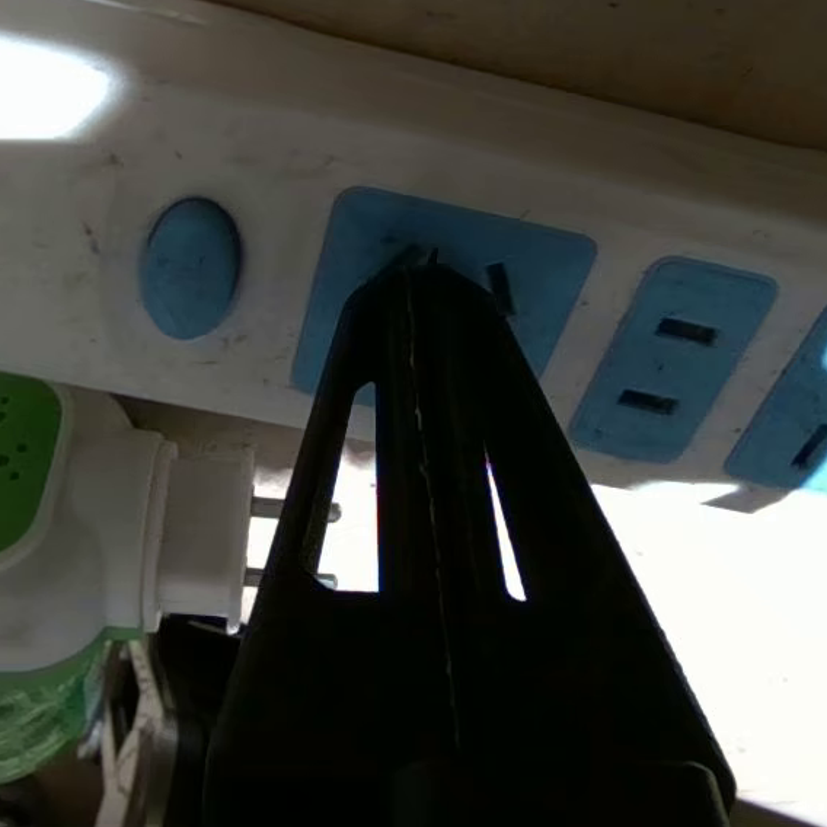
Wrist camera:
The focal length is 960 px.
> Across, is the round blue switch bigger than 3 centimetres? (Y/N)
N
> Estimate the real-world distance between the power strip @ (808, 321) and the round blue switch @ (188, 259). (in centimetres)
8.3
